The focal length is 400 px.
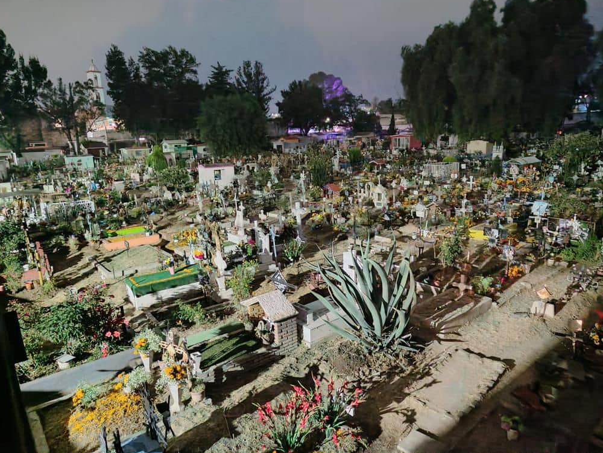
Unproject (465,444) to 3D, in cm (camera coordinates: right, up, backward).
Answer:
(142, -188, -343)

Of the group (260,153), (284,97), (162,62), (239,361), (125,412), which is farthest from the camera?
(284,97)

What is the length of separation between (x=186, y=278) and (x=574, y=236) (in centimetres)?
850

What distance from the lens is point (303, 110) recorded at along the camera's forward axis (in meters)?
45.7

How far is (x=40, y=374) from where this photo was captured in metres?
5.12

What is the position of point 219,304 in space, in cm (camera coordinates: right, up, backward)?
(-145, -137, -703)

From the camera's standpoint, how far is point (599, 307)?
1283 millimetres

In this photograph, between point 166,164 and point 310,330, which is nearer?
point 310,330

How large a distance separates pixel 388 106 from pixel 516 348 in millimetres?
37105

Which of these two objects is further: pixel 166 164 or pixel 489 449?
pixel 166 164

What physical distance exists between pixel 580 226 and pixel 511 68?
8.32m

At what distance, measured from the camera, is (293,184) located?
67.2 feet

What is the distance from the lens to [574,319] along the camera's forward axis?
5736 mm

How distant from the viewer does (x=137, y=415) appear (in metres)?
4.20

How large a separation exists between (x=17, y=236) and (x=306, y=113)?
3884cm

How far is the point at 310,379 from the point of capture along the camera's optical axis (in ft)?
15.5

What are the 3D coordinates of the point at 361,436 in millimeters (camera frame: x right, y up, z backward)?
(555, -1941, -3678)

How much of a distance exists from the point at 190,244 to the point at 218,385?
5053mm

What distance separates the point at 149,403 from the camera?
3584 millimetres

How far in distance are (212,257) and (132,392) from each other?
4258mm

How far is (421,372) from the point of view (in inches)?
183

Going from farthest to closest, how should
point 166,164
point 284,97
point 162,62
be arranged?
point 284,97
point 162,62
point 166,164

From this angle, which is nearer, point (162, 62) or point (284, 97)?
point (162, 62)
